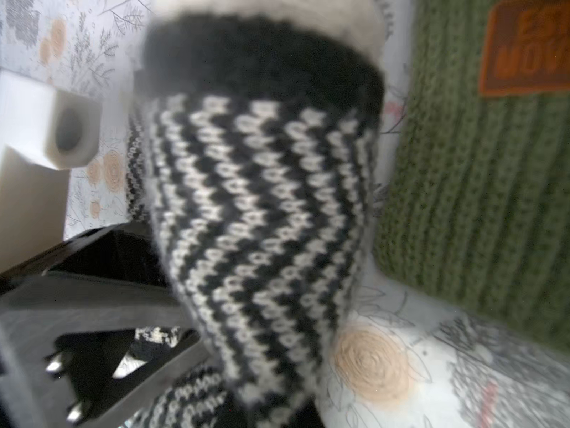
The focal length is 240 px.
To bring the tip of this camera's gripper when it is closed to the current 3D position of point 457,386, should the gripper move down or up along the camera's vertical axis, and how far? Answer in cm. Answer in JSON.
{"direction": "down", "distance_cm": 2.1}

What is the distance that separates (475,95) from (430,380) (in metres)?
0.12

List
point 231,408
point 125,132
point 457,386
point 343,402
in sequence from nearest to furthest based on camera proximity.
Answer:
point 231,408, point 457,386, point 343,402, point 125,132

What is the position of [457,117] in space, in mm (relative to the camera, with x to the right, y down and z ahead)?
(68, -36, 102)

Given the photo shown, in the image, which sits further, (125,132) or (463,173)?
(125,132)

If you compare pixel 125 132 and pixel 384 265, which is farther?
pixel 125 132

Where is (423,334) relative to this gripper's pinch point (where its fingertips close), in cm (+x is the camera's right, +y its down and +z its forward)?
(7.1, 0.2, 2.2)

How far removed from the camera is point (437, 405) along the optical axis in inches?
4.61

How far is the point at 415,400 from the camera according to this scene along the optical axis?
0.397 feet

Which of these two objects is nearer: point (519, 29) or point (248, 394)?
point (248, 394)

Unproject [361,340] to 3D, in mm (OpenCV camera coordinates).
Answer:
(40, 62, 130)

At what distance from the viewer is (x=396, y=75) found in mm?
113

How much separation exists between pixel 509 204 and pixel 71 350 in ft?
0.57

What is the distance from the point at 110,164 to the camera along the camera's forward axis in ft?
0.75

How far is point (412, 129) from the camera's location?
111mm

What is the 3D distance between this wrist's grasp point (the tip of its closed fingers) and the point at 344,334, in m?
0.06

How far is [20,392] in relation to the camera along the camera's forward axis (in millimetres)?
75

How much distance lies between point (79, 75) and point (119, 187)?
0.434 feet

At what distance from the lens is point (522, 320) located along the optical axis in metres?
0.10

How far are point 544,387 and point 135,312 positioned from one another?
161mm

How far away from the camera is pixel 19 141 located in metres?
0.09

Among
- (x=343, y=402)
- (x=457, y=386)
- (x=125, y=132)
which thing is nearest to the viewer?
(x=457, y=386)

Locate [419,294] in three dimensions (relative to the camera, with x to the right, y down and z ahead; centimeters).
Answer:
(6.2, 3.5, 11.7)

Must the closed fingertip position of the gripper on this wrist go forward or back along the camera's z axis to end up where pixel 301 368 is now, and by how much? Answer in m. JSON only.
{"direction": "back", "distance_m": 0.031}

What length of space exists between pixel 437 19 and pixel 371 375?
15.7 centimetres

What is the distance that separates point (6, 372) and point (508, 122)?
0.20 meters

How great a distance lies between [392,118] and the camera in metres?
0.12
